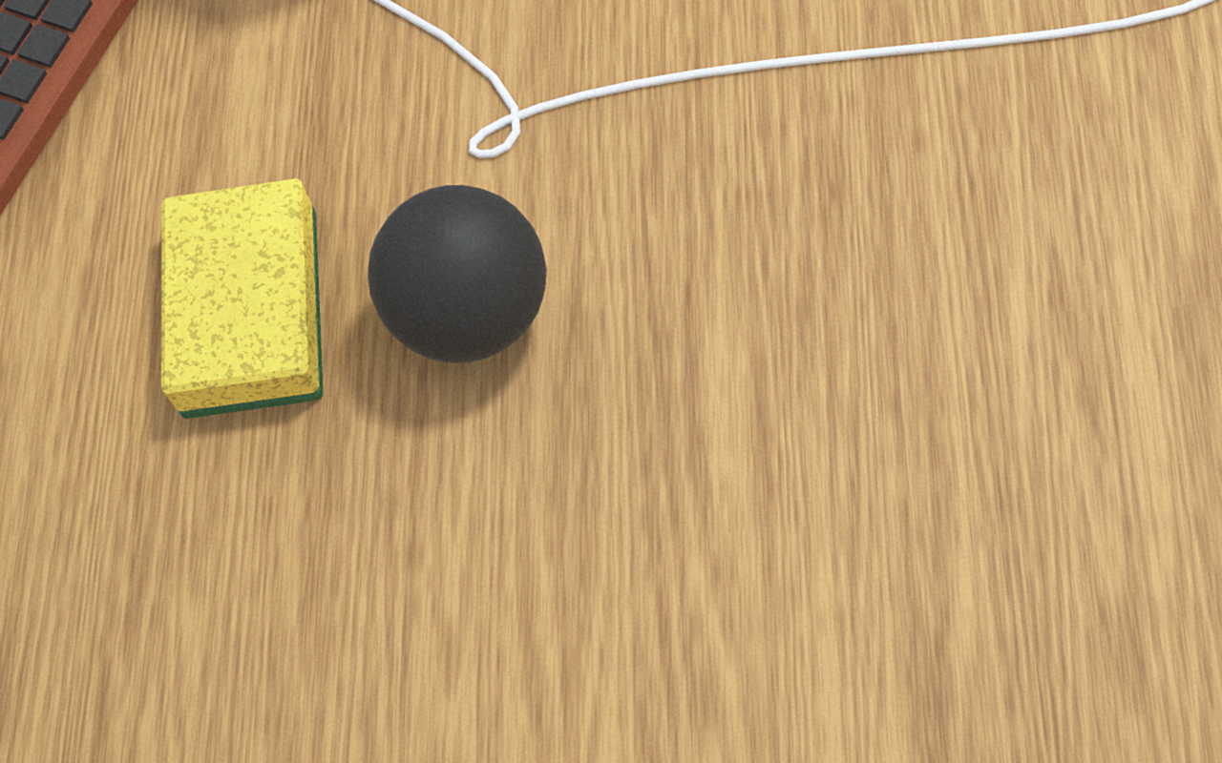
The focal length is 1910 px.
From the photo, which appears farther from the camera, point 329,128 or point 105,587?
point 329,128

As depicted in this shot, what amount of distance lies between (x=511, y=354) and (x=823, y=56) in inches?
7.02

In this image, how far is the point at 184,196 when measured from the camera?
2.471 feet

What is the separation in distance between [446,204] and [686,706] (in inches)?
7.84

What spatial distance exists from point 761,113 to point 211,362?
239 mm

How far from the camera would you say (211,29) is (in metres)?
0.820

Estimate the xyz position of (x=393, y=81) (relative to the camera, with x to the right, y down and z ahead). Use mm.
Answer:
(-91, -125, 798)

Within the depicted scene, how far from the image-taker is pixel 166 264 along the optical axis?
74.0cm

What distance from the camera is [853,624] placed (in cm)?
67.6

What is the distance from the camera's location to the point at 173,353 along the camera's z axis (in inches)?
28.47

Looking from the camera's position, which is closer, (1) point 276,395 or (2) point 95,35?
(1) point 276,395

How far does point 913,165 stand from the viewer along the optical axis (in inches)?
29.67

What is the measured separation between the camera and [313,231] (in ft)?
2.508

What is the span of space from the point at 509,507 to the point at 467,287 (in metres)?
0.086

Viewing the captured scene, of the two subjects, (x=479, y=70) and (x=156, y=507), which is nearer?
(x=156, y=507)

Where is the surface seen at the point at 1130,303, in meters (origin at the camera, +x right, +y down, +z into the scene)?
(0.195, -0.029, 0.718)

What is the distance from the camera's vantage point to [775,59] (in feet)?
2.553

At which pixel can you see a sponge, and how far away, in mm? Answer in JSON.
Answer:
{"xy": [241, 299], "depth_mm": 730}
